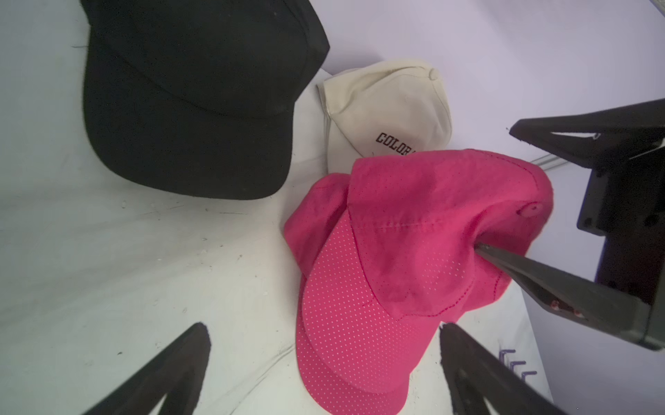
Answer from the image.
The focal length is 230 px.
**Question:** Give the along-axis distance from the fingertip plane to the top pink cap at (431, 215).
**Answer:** 90mm

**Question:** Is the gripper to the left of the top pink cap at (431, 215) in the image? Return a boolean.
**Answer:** true

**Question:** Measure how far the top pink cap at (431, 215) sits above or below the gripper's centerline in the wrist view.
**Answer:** up by 2mm

